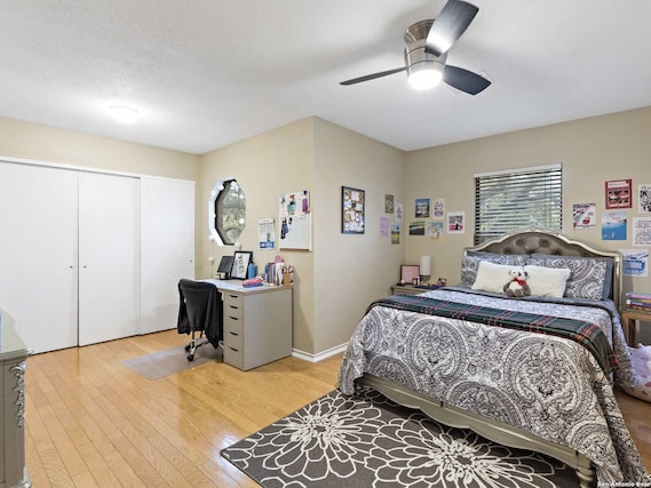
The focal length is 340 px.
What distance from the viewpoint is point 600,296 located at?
293 centimetres

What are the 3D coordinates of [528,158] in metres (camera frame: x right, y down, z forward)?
(2.23, -0.94, 3.73)

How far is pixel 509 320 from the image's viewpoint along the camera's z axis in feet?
6.78

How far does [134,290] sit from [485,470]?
420 centimetres

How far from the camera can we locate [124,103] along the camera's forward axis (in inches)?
121

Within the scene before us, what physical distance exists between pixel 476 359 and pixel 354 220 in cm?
215

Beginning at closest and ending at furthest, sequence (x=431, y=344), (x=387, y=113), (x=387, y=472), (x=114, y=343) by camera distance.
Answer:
(x=387, y=472) < (x=431, y=344) < (x=387, y=113) < (x=114, y=343)

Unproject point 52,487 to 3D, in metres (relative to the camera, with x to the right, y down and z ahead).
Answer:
(-1.36, 1.21, 1.71)

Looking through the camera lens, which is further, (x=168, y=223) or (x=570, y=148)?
(x=168, y=223)

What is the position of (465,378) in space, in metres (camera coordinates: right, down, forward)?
(0.85, 0.82, 2.06)

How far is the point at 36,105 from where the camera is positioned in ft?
10.3

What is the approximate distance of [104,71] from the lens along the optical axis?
2498 millimetres

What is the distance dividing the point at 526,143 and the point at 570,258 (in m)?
1.36

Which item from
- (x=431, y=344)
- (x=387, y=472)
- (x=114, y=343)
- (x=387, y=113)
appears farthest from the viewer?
(x=114, y=343)

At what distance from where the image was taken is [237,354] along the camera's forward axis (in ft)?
10.7

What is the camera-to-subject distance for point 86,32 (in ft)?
6.64

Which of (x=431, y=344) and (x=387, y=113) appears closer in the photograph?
(x=431, y=344)

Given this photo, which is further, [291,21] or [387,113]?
[387,113]

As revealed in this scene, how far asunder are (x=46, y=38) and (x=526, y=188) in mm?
4330

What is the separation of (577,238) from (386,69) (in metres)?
2.64

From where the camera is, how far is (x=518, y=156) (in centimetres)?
379

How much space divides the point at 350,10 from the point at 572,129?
292 centimetres

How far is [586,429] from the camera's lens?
1.64 metres
